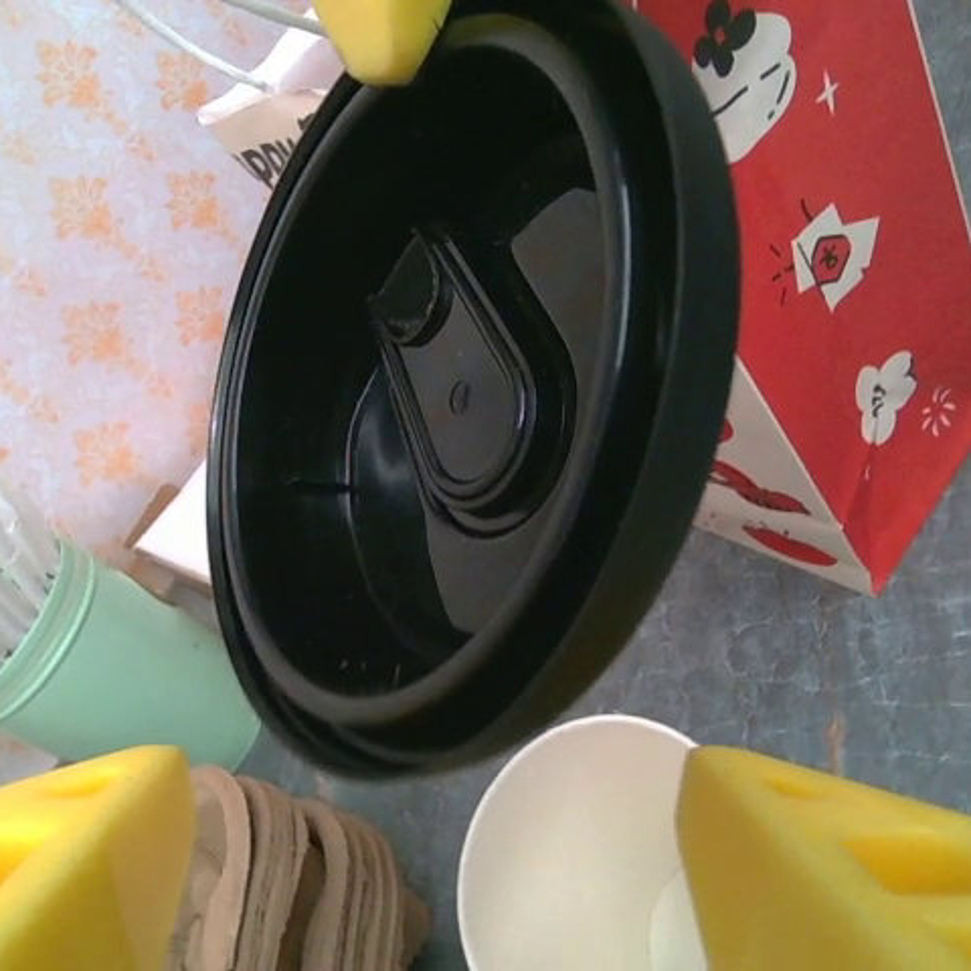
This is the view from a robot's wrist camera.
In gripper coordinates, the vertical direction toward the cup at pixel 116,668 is down.
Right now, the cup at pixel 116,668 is 14.8 inches from the gripper tips.
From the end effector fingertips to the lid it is 2.1 inches.
